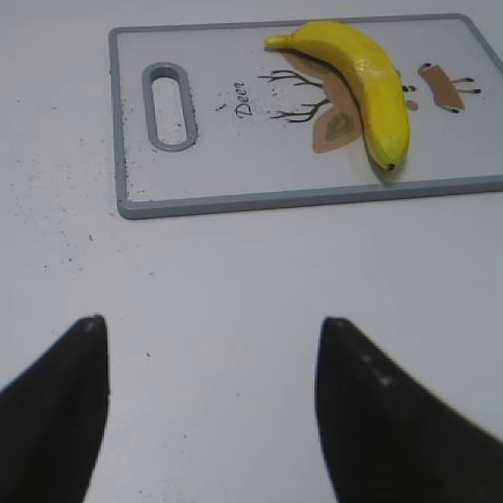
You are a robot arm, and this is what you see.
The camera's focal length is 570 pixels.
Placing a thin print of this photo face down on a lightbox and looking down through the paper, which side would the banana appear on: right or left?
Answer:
Left.
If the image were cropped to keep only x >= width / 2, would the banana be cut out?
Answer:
No.
